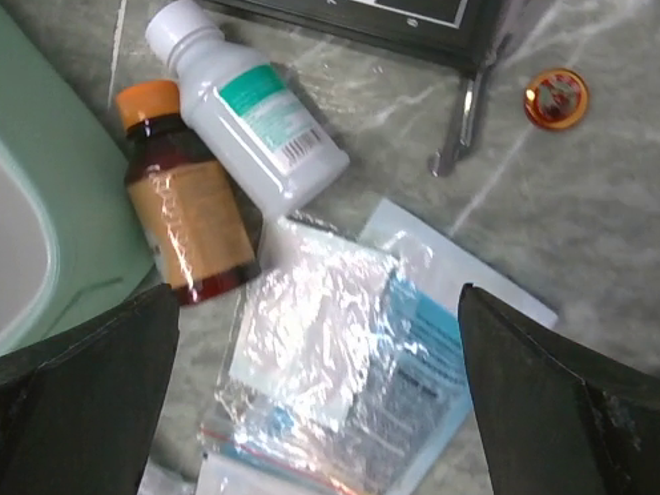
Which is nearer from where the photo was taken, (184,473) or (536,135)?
(536,135)

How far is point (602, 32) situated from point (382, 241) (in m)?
0.13

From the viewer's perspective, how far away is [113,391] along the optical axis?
10.8 centimetres

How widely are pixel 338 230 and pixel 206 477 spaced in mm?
153

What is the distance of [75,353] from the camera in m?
0.10

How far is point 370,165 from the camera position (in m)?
0.25

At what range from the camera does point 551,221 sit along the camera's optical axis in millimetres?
236

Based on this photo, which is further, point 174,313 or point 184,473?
point 184,473

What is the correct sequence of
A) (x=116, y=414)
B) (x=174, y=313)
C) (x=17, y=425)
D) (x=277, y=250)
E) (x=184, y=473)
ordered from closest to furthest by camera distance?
(x=17, y=425) → (x=116, y=414) → (x=174, y=313) → (x=277, y=250) → (x=184, y=473)

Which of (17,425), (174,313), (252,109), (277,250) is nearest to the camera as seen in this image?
(17,425)

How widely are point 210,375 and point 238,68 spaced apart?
0.16 meters

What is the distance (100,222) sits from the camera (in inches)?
8.60

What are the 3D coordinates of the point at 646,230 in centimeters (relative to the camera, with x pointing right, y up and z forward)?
(14.0, 0.7, 22.8)

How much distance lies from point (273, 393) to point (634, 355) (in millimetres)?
172

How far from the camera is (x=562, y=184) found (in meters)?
0.23

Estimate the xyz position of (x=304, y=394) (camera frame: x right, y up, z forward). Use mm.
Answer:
(-13, -72, 257)

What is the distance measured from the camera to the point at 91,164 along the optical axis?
23.2 cm

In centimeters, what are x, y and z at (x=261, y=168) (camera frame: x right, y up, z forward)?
(-2.8, 3.2, 21.1)

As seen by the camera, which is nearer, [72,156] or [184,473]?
[72,156]

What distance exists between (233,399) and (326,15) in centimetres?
19.5

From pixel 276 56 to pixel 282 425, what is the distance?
0.18m

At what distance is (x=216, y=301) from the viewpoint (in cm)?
27.5

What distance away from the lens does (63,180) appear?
0.21 meters
